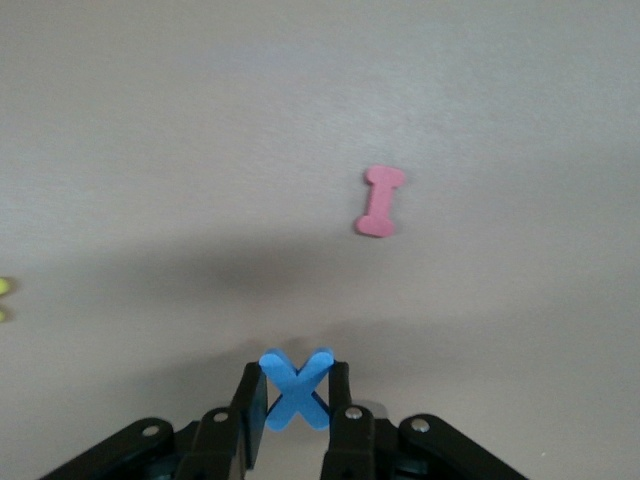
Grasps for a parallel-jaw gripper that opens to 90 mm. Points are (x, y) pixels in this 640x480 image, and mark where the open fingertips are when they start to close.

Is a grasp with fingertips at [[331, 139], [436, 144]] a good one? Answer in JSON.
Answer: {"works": false, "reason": "misses"}

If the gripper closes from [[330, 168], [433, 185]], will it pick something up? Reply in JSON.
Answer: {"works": true}

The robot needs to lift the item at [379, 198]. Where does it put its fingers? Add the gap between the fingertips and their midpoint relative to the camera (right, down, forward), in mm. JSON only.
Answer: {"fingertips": [[364, 133], [390, 266]], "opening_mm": 63, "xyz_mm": [26, -19, 181]}

